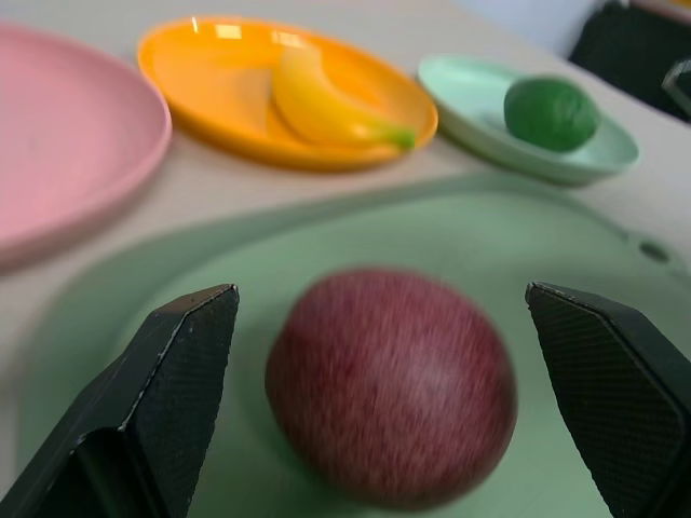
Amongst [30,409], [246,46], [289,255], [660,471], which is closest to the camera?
[660,471]

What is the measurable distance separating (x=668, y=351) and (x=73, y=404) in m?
0.09

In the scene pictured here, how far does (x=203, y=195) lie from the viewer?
20.2cm

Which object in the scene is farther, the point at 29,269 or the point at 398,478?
the point at 29,269

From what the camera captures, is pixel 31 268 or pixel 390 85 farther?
pixel 390 85

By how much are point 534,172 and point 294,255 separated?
0.692ft

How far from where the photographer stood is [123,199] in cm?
16.9

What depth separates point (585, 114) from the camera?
309mm

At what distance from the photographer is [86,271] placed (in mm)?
151

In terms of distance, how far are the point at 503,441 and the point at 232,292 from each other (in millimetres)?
73

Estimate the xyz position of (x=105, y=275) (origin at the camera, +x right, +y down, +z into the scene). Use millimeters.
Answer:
(-87, 5, 151)

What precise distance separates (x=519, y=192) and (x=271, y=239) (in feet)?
0.61

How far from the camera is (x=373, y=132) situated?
0.800 ft

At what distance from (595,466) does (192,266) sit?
14.2 centimetres

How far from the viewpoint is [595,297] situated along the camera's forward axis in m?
0.08

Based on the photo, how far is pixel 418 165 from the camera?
0.935 feet

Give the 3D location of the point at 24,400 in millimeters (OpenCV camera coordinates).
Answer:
(-88, 39, 115)

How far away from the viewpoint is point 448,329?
10.1cm

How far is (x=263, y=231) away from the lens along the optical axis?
0.19 meters

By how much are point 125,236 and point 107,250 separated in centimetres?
1.0

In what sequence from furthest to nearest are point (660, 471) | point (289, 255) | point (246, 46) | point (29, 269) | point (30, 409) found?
1. point (246, 46)
2. point (289, 255)
3. point (29, 269)
4. point (30, 409)
5. point (660, 471)

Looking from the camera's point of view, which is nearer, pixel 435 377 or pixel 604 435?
pixel 604 435

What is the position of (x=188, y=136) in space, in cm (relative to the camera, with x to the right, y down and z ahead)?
(-8.9, -7.0, 23.7)
